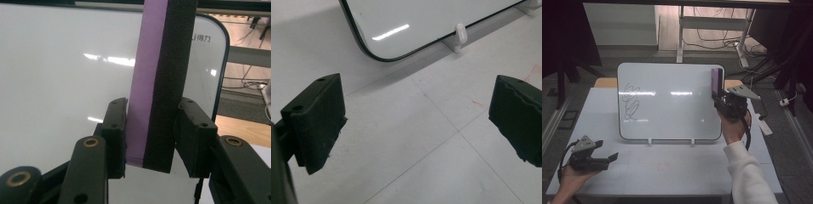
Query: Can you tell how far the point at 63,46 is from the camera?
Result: Roughly 19.4 centimetres.
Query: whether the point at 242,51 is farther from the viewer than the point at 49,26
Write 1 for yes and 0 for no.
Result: 1
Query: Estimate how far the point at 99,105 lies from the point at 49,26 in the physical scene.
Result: Roughly 10.4 centimetres.
